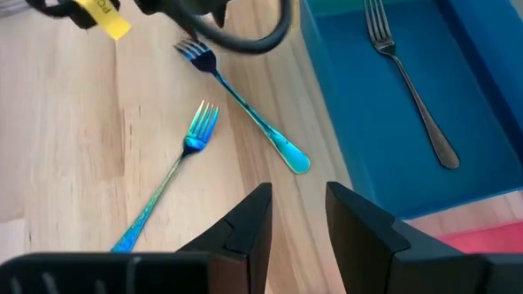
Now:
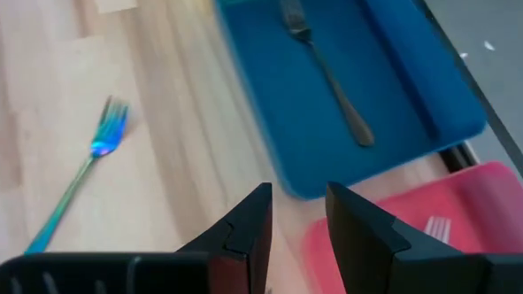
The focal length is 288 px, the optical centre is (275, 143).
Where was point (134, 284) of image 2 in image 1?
on the gripper
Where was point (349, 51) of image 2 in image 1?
[436, 69]
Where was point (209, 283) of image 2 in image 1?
on the gripper
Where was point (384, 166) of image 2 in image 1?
[470, 193]
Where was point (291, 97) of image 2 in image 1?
[373, 113]
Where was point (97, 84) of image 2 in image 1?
[191, 88]
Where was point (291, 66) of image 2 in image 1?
[374, 82]
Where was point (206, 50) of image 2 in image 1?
[291, 61]
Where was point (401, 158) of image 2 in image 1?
[490, 187]
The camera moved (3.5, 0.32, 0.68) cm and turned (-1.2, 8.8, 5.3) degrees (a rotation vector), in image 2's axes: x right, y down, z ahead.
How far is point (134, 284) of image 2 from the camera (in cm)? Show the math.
Same point in image 1: it moves with the camera, so can't triangulate
Depth by eye ≈ 3.5 cm
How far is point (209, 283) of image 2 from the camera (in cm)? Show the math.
Same point in image 1: it moves with the camera, so can't triangulate
Depth by eye ≈ 3.5 cm
